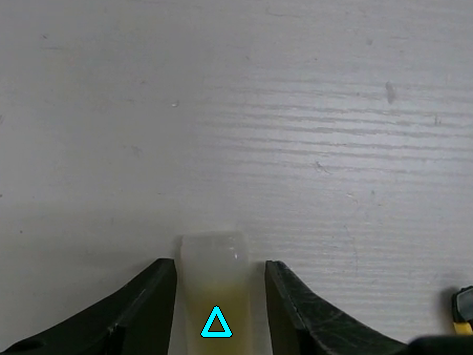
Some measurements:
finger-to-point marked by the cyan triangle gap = 1.9 centimetres
